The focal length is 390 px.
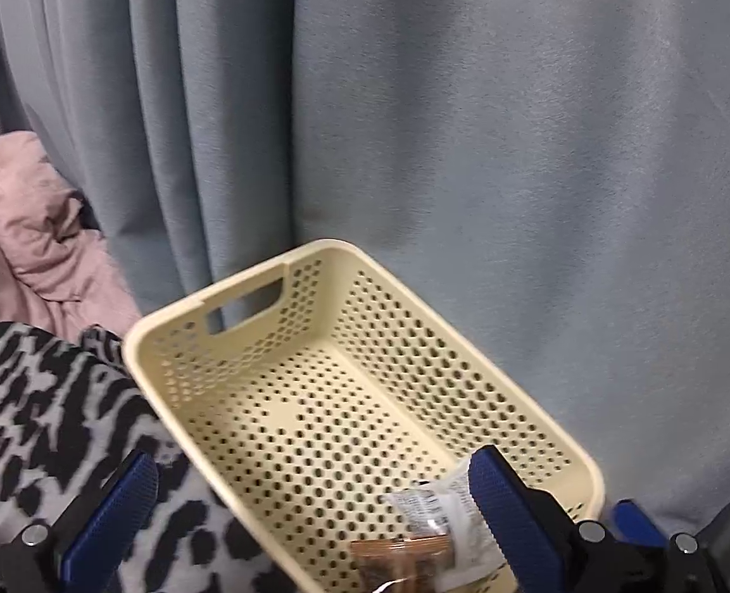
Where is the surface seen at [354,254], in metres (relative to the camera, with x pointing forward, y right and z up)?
(0.302, -0.008, 0.033)

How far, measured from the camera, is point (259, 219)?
265 mm

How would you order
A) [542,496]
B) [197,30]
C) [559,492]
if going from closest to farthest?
[542,496]
[197,30]
[559,492]

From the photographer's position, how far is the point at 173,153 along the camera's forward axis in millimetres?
217

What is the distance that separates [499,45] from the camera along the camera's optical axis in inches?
6.58

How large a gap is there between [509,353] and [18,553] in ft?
0.894

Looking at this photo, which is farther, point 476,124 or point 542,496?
point 476,124

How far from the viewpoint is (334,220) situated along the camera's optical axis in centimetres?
29.2

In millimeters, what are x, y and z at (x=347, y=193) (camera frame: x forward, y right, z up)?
(270, -11, 73)

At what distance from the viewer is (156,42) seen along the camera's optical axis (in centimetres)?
17.3

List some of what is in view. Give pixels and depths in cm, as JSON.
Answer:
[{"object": "leopard-print blanket", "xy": [18, 429], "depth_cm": 15.1}, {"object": "blue curtain", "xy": [505, 144], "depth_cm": 19.6}]

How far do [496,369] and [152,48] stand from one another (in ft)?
1.011

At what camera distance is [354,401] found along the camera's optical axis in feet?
1.076

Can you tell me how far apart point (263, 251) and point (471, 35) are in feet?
0.679

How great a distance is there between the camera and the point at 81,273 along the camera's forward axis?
567mm

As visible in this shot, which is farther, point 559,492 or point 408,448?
point 408,448

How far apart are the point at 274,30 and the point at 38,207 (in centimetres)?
65.2

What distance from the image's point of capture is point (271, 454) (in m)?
0.271
